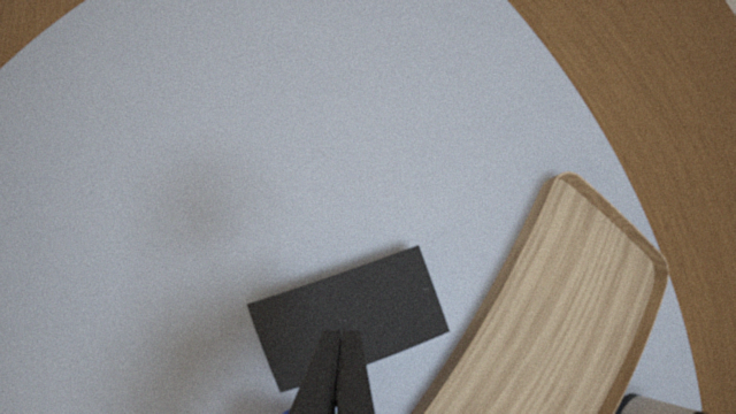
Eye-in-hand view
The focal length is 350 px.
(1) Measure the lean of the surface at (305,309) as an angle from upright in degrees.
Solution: 90 deg
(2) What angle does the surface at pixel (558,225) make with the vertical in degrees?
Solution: 90 deg
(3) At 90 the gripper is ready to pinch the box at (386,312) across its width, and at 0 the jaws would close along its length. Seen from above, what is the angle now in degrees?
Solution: 21 deg
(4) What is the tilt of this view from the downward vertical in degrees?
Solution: 13 deg
